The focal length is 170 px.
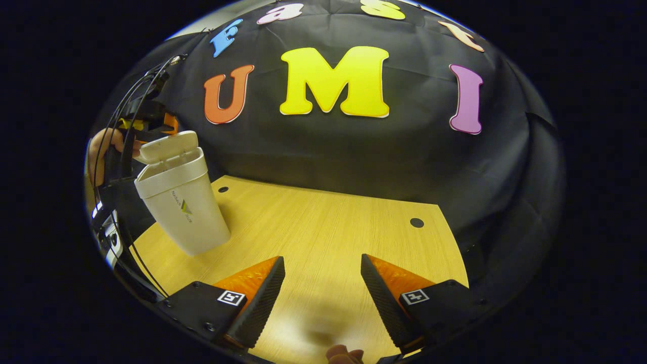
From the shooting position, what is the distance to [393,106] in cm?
40.2

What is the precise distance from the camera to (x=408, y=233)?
444 millimetres

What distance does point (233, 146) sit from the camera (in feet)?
2.044

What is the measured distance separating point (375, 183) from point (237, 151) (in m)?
0.607

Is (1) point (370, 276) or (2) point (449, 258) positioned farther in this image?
(2) point (449, 258)

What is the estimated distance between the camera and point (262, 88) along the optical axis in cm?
45.9

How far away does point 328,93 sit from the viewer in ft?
1.413

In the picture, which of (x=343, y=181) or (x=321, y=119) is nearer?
(x=321, y=119)

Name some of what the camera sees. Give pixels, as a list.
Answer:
- bin [184, 212]

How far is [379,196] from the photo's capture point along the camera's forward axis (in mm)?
626

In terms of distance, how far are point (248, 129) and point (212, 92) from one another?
1.150 ft

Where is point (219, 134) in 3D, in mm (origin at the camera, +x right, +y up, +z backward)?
(-491, 276, -605)

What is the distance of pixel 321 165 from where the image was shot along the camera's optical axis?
59.2 cm

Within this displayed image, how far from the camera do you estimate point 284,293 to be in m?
0.275

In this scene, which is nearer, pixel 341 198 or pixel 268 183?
pixel 341 198

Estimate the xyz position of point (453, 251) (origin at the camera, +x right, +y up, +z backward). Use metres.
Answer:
(0.402, -0.227, -0.346)

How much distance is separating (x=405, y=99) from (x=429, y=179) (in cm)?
33.2

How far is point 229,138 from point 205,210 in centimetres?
43.8
